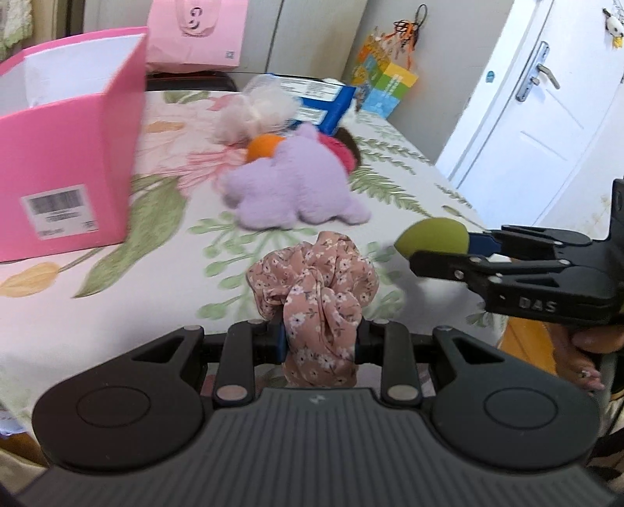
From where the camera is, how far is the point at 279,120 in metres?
0.276

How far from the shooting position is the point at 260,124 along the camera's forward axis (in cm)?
27.0

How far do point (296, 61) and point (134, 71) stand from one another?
3.240 feet

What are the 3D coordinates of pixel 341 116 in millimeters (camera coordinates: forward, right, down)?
(298, 29, -136)

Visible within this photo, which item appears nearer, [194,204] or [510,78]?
[194,204]

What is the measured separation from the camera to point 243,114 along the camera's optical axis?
0.261 metres

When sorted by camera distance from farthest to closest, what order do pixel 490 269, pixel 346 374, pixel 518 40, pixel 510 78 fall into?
pixel 510 78, pixel 518 40, pixel 490 269, pixel 346 374

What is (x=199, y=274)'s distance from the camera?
0.588 ft

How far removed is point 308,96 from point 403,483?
34.7 cm

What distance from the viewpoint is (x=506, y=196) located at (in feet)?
3.090

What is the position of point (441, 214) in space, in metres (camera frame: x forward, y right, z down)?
(0.319, 0.148, -0.031)

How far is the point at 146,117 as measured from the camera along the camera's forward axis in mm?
296

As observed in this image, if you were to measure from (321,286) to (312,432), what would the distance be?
0.285ft

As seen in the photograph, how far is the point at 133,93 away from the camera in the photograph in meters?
0.202

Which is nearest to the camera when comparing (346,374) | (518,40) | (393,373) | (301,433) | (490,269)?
(301,433)

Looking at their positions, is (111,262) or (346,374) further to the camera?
(111,262)

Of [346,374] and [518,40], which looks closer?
[346,374]

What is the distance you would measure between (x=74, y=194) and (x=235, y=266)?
4.65 inches

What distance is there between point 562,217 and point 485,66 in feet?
3.428

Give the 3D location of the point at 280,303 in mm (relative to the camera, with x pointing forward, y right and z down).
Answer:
(143, -17, 32)

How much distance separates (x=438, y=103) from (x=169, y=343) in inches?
33.61

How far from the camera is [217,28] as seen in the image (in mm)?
672

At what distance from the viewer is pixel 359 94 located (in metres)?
0.851
